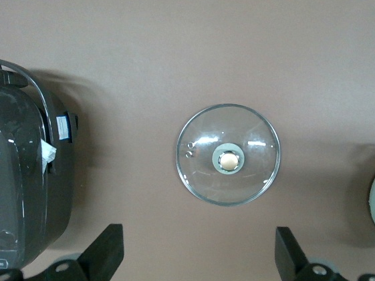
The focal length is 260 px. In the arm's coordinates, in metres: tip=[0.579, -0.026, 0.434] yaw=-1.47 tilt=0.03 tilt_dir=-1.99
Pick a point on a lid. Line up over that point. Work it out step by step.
Lid: at (228, 155)
Where the gripper would land: (206, 150)
Gap right in the image ~ 0.046 m
Gap up in the image ~ -0.003 m
Image right, in the arm's axes = (cos(yaw), sin(yaw)) = (cos(-1.47), sin(-1.47)) = (0.101, -0.995)
Image up, in the arm's axes = (-sin(yaw), cos(yaw)) = (0.995, 0.101)
Move = gap right * image right + gap up * image up = 0.046 * (0.101, -0.995) + (-0.003) * (0.995, 0.101) = (0.002, -0.046) m
New position = tip + move = (0.579, -0.026) + (0.002, -0.046) = (0.581, -0.072) m
Distance to move = sqrt(0.002**2 + (-0.046)**2) = 0.046 m
Lined up to begin with (within 0.02 m)? 0.046 >= 0.02, so no
